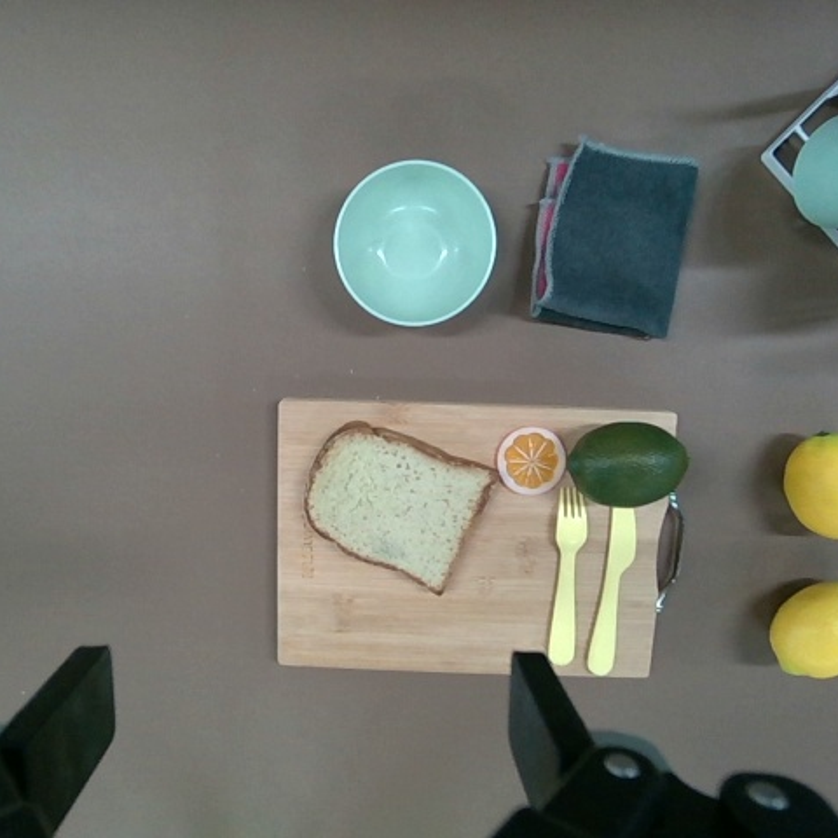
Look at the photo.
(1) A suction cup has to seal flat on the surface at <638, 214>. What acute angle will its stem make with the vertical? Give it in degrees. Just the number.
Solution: 3
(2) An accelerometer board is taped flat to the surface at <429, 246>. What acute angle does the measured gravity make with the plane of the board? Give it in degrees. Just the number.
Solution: 78
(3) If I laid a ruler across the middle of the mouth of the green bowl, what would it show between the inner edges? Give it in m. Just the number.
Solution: 0.110
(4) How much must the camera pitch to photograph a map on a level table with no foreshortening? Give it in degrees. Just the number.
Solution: 9
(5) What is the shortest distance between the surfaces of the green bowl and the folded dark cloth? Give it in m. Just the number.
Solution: 0.038
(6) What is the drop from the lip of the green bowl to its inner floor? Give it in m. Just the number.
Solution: 0.039
